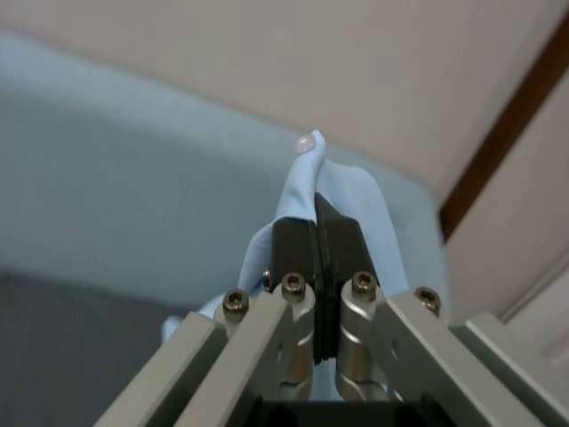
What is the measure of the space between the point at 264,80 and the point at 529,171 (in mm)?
681

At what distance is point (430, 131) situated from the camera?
64.8 cm

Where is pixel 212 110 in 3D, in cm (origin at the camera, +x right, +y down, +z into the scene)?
(-14.9, -16.7, 61.8)

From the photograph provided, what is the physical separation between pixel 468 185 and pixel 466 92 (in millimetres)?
147

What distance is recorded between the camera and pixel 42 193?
586 mm

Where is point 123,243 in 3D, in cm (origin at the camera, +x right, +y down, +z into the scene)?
(-35.5, 4.8, 64.2)

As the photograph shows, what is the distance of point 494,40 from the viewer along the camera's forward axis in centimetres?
55.3

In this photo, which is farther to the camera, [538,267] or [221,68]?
[538,267]

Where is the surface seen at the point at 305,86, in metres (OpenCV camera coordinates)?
(0.050, -0.202, 0.607)

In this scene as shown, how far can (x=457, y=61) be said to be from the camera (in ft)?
1.880

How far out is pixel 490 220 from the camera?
79.3 cm

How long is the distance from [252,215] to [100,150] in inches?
12.24

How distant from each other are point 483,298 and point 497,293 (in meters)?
0.043

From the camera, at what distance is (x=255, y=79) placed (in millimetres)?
601

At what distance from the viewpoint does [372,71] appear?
23.12 inches

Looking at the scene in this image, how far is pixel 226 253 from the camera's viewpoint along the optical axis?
26.03 inches

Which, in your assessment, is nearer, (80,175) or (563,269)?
(80,175)

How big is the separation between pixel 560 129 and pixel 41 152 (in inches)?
43.99

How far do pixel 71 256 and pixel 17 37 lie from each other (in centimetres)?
34.8

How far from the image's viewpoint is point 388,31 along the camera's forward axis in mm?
550
